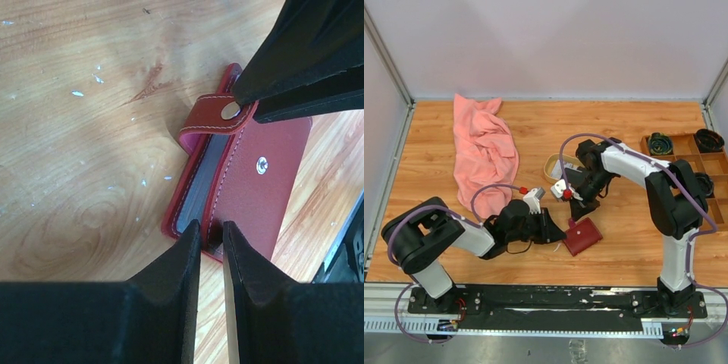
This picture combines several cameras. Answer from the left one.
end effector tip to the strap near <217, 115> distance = 2 in.
